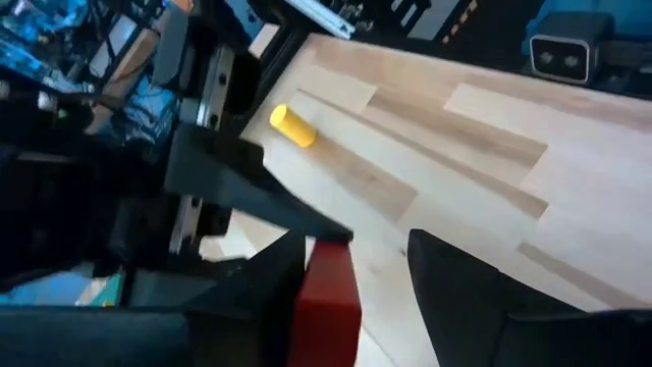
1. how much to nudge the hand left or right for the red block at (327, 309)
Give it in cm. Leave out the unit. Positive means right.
-1.0
